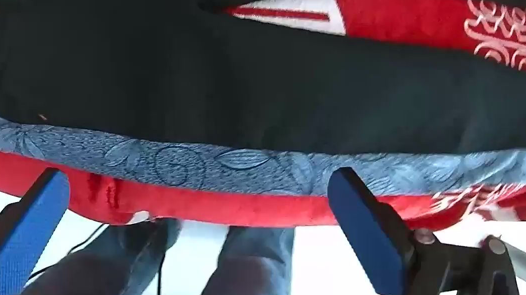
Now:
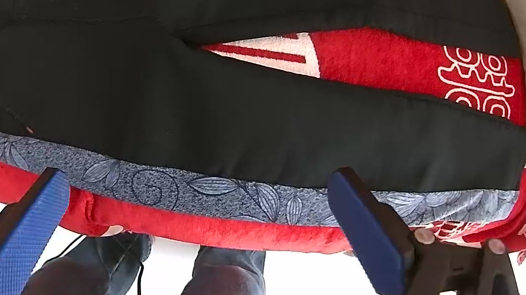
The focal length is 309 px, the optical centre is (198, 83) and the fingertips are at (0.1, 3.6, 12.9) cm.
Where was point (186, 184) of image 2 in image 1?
[213, 159]
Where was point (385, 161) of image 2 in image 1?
[419, 124]
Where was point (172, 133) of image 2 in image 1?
[195, 104]
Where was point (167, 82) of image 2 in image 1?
[185, 51]
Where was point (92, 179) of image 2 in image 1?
[112, 163]
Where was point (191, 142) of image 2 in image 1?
[216, 113]
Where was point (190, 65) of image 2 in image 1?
[209, 31]
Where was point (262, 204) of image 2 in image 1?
[295, 176]
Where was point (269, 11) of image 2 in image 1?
out of view
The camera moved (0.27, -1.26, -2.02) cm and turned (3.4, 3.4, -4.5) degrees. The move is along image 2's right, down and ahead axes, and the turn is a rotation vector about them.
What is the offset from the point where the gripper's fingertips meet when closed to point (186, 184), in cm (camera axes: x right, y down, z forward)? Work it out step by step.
In image 1: (213, 159)
Lens distortion: small
Without the rotation = (213, 159) rotated by (-3.4, -3.4, 4.5) degrees = (188, 179)
Disparity in y = 179 - 184 = -5 px, too small to triangulate
Estimated depth ≈ 29.2 cm
Right of the camera ≈ -1.1 cm
Down from the camera ≈ 10.0 cm
From the fingertips = (right, down, depth) - fingertips = (-1.1, 10.0, 29.2) - (0.1, 3.6, 12.9) = (-1.2, 6.4, 16.3) cm
Between the fingers? no
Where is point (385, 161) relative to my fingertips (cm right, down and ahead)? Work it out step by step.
In image 1: (419, 124)
Lens distortion: too large to triangulate
Estimated depth ≈ 27.0 cm
Right of the camera ≈ 19.4 cm
Down from the camera ≈ 8.2 cm
From the fingertips = (right, down, depth) - fingertips = (19.4, 8.2, 27.0) - (0.1, 3.6, 12.9) = (19.3, 4.6, 14.1) cm
Between the fingers? no
